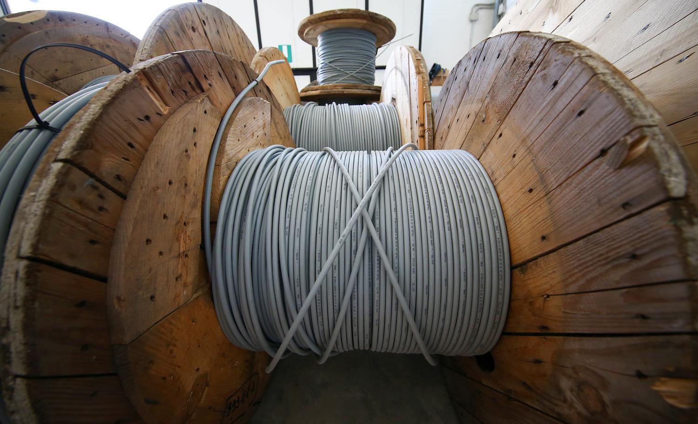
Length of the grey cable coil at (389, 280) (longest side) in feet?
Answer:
1.9 ft
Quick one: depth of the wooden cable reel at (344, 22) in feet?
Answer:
5.9 ft
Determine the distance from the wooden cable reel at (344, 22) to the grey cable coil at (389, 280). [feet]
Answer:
5.1 ft
